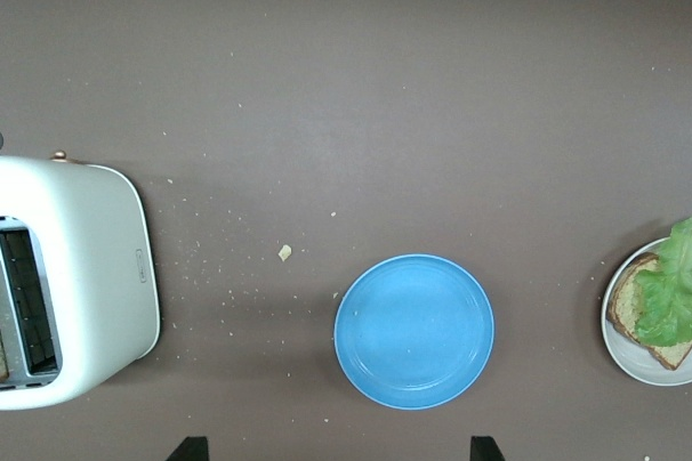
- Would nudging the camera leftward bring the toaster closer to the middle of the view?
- yes
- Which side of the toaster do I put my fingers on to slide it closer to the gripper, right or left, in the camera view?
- left
